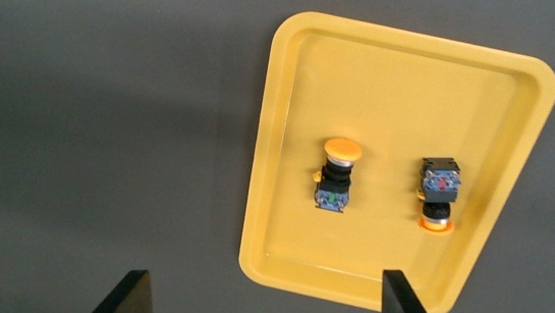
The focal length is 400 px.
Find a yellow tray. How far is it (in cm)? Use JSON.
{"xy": [414, 97], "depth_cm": 40.1}
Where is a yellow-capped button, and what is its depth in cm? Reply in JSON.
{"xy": [341, 149], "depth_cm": 40.7}
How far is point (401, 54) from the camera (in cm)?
38.5
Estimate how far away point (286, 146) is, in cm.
44.1
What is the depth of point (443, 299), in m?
0.472
